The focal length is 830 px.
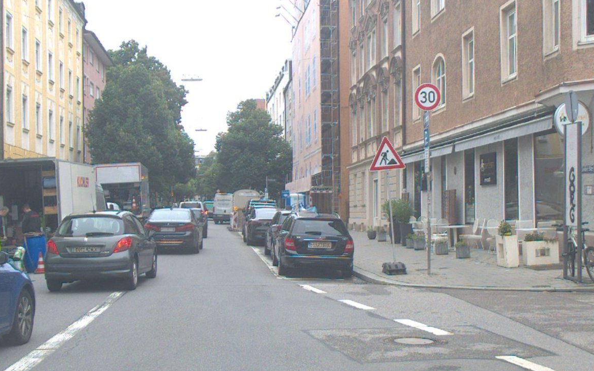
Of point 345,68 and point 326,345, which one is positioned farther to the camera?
point 345,68

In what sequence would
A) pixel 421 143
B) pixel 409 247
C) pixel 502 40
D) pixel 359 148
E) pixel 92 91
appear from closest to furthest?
1. pixel 502 40
2. pixel 409 247
3. pixel 421 143
4. pixel 359 148
5. pixel 92 91

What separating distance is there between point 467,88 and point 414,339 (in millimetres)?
19254

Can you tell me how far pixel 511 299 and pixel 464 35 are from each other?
15631 millimetres

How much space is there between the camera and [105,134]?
6369 cm

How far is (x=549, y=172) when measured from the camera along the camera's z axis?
21745mm

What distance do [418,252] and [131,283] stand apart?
12.0 metres

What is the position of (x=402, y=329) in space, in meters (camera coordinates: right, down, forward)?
(1.34, 1.75, 10.48)

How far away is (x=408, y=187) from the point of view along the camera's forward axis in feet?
118

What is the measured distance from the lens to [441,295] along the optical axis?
14748 mm

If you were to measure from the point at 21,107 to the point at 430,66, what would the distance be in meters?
25.5

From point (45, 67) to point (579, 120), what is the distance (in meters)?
41.9

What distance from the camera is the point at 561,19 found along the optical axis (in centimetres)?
1891

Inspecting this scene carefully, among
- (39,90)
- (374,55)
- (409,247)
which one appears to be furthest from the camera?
(39,90)

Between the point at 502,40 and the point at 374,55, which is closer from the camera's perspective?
the point at 502,40

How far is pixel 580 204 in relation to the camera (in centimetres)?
1594

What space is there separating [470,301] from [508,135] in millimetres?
10239

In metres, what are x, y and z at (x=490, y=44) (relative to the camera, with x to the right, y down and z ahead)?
(5.83, -4.05, 25.10)

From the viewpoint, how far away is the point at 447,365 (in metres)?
8.16

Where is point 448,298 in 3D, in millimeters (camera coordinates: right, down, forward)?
(2622, 1864, 14370)

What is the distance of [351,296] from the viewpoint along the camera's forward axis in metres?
14.8

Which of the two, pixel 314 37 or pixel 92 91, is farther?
pixel 92 91

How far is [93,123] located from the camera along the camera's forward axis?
64140mm
